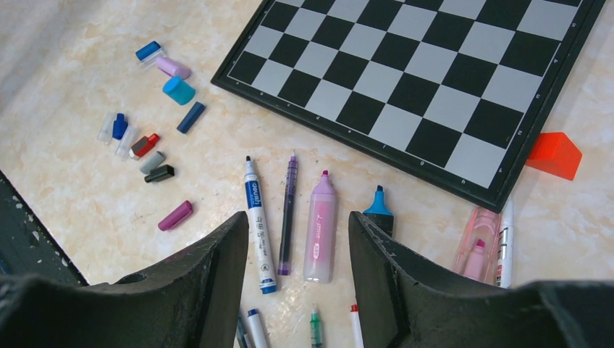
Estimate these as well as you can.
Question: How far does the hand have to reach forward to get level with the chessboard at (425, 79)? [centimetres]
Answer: 17.2 cm more.

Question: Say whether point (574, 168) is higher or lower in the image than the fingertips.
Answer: Point (574, 168) is higher in the image.

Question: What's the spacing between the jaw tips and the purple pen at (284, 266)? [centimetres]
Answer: Roughly 15.4 cm.

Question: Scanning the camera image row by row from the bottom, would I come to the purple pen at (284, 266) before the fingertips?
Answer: Yes.

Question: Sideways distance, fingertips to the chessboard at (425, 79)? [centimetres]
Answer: 11.3 cm to the right.

